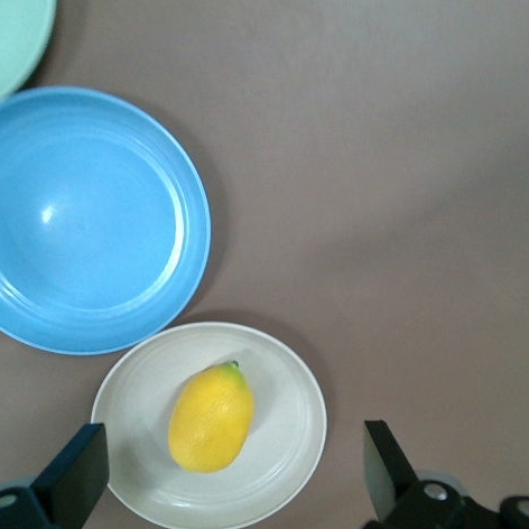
Quick check: width of the lemon? About 5.7 cm
